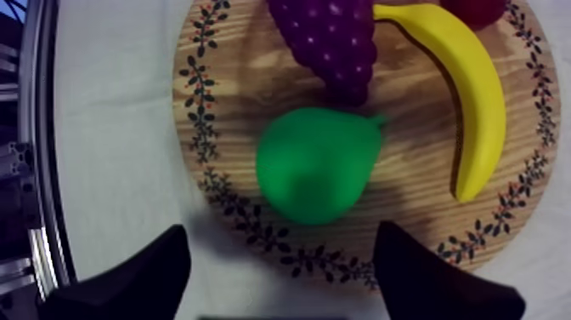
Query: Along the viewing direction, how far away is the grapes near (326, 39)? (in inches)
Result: About 7.2 in.
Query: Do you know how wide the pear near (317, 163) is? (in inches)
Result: About 2.5 in.
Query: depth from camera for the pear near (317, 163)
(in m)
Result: About 0.166 m.
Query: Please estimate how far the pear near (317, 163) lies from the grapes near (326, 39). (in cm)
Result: About 7.4 cm.
